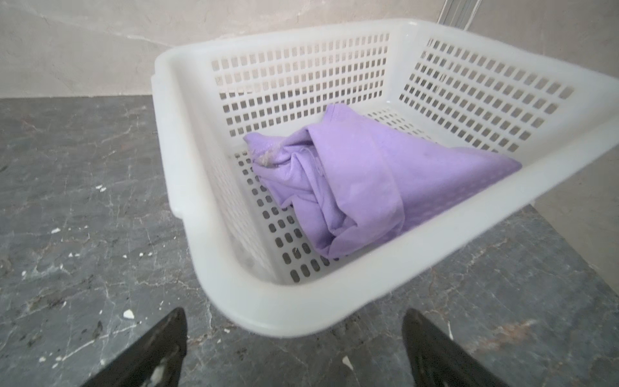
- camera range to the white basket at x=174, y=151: 12 cm
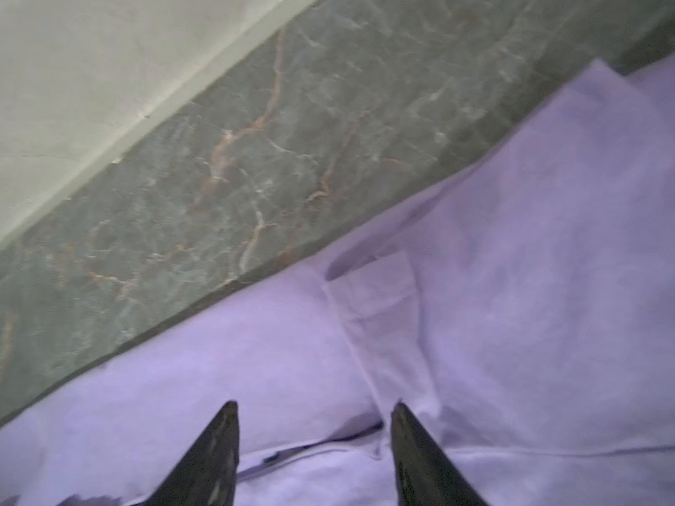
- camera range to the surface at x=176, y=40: 20 cm
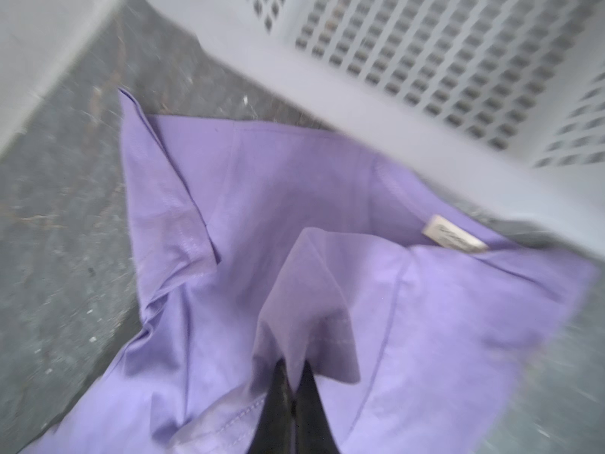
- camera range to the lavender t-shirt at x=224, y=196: 22 cm
